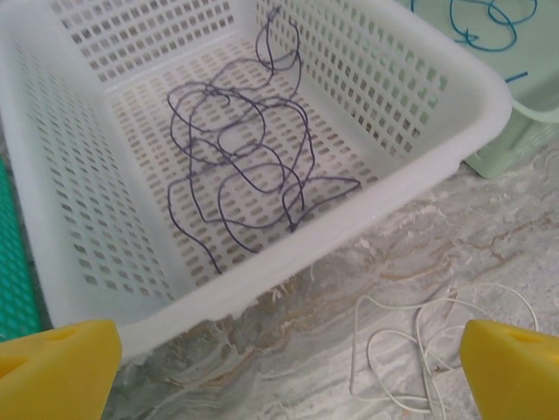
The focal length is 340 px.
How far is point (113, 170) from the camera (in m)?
0.295
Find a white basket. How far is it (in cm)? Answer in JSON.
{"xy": [454, 140], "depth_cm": 17.4}
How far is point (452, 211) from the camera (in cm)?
27.0
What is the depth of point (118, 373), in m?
0.237
